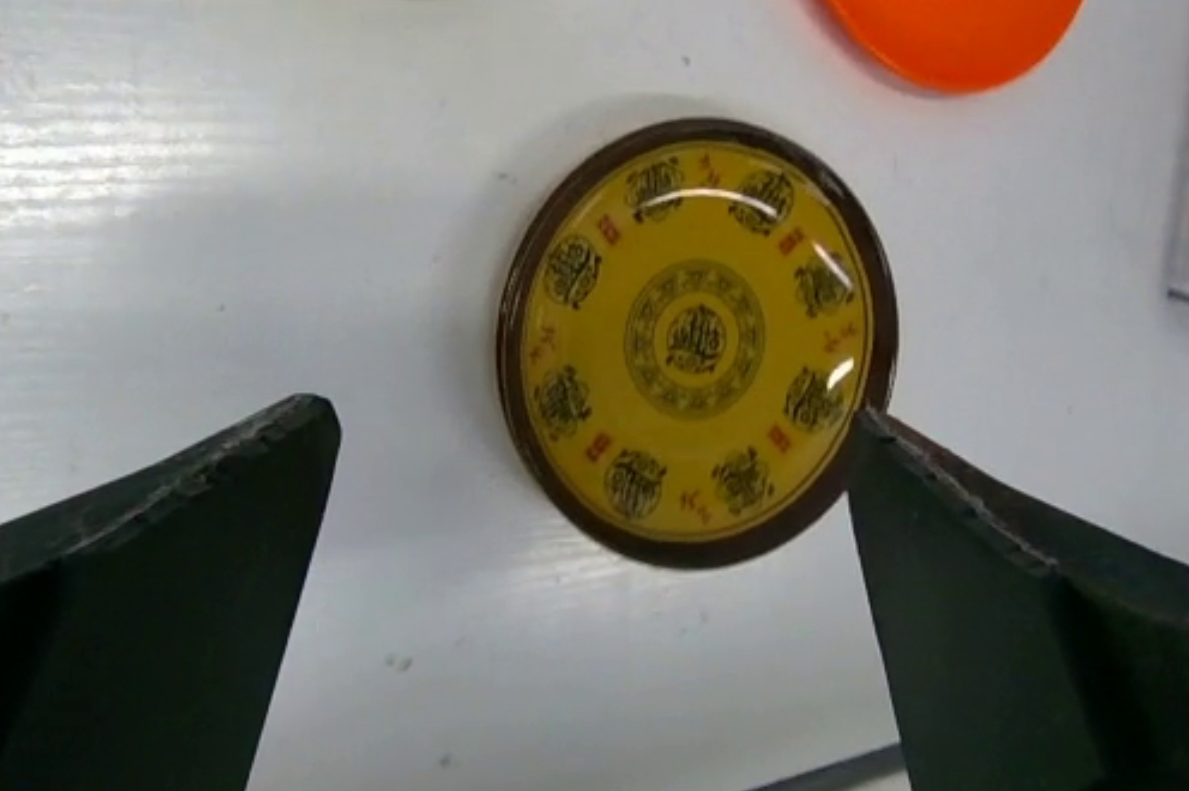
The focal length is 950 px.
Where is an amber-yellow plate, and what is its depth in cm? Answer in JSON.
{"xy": [696, 334], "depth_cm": 32.7}
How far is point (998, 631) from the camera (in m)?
0.089
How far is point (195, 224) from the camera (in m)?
0.262
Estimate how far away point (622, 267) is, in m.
0.312
